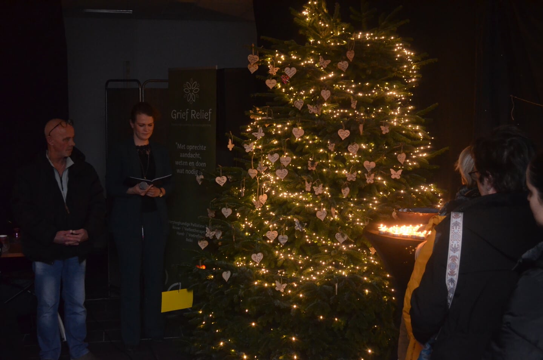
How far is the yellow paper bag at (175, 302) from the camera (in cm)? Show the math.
Opposite edges: (161, 302), (193, 297)
Real span ≈ 26.4 cm
Apparent span = √((193 − 161)² + (302 − 297)²) = 32 px
Focal length ≈ 520 px
Distance = focal length × real span / apparent span = 520 × 26.4 / 32 = 429.0 cm
